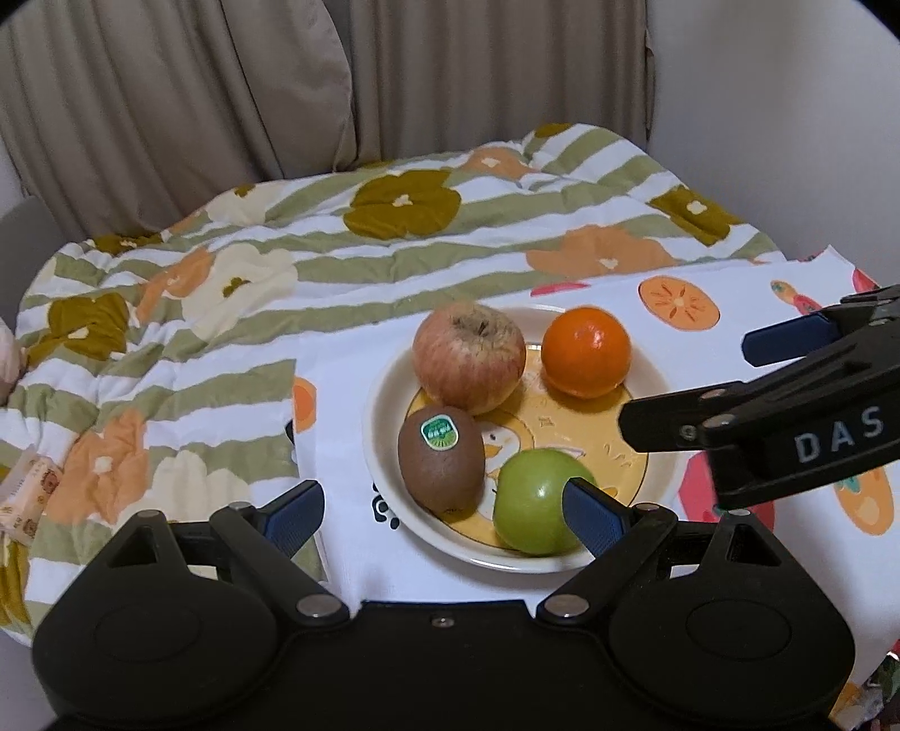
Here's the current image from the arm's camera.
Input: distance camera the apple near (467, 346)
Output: Estimated at 23.4 cm.
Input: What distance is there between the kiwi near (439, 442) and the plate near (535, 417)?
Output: roughly 8.3 cm
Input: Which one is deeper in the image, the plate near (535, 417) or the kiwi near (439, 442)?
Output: The plate.
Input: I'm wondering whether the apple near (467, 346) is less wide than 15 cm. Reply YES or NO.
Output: YES.
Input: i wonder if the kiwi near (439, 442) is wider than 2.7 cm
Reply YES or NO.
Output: YES.
